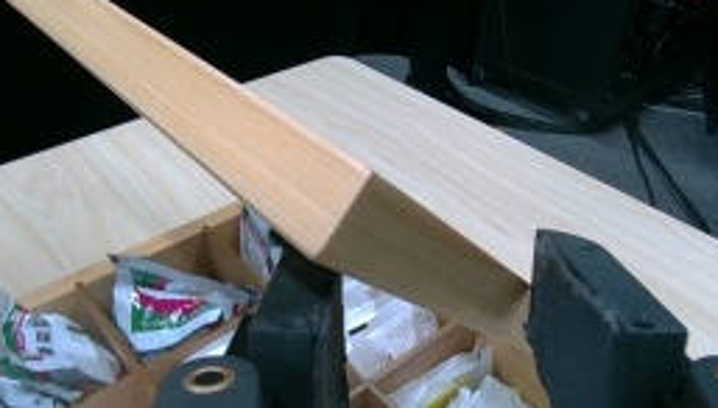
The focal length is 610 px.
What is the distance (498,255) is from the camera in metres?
0.429

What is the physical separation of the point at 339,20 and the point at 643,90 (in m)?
1.016

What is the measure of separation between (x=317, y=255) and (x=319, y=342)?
0.010 meters

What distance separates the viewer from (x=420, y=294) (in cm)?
8.7

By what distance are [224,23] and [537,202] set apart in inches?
33.66

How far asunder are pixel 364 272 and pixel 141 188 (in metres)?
0.457

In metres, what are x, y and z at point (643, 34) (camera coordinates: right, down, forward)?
(0.845, -0.500, 1.784)

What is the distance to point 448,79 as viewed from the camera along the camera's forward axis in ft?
6.199

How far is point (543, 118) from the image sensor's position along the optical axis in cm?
184.2

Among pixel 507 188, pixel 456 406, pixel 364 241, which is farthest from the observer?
pixel 507 188

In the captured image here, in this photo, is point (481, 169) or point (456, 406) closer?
point (456, 406)

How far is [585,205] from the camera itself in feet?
1.567

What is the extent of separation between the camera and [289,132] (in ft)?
0.242

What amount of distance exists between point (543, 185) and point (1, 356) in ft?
1.295

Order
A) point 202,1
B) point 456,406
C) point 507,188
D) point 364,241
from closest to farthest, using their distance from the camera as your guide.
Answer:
point 364,241
point 456,406
point 507,188
point 202,1

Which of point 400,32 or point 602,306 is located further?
point 400,32

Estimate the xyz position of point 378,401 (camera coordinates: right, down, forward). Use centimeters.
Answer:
(0.8, 8.1, 24.6)

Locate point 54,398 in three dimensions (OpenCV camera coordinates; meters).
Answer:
(-0.129, 0.082, 0.258)

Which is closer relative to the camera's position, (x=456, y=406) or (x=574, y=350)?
(x=574, y=350)

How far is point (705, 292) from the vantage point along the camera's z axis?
398mm

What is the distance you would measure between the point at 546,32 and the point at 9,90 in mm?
1367

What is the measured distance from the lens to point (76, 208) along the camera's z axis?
47.9cm

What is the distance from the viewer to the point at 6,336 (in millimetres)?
266
